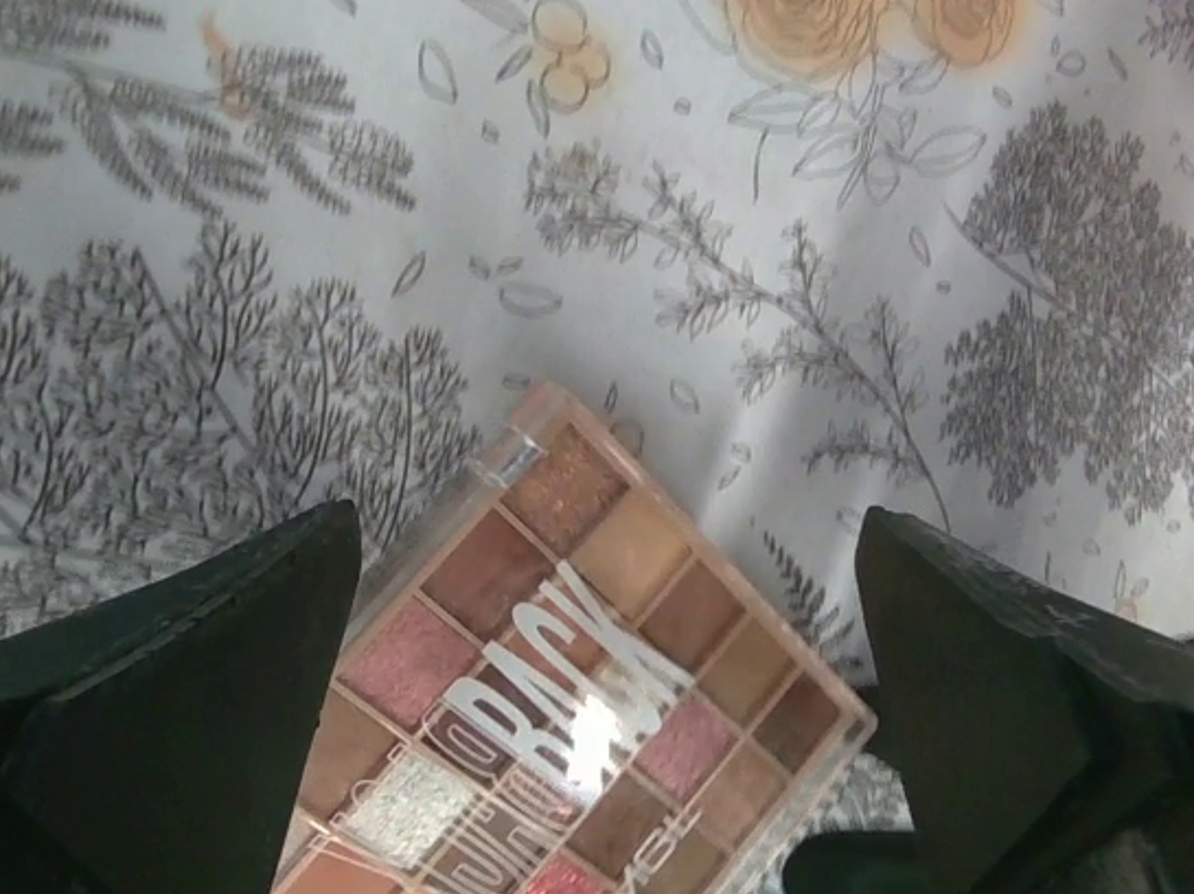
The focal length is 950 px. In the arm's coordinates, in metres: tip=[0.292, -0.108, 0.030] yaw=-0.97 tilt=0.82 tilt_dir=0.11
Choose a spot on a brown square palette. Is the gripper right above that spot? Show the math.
Brown square palette: pixel (590, 728)
Spot straight below the gripper: (544, 502)
Gap right in the image ≈ 0.006 m
Gap up in the image ≈ -0.042 m
Image right, in the arm's axes = (cos(yaw), sin(yaw)) = (cos(-0.97), sin(-0.97)) = (0.565, -0.825)
Image up, in the arm's axes = (-sin(yaw), cos(yaw)) = (0.825, 0.565)
Move = gap right × image right + gap up × image up = 0.006 × (0.565, -0.825) + (-0.042) × (0.825, 0.565) = (-0.031, -0.029) m
Target = tip + move = (0.292, -0.108) + (-0.031, -0.029) = (0.261, -0.137) m
Length of the move = √((-0.031)² + (-0.029)²) = 0.042 m
Lined up (within 0.02 m)? 0.042 ≥ 0.02, so no
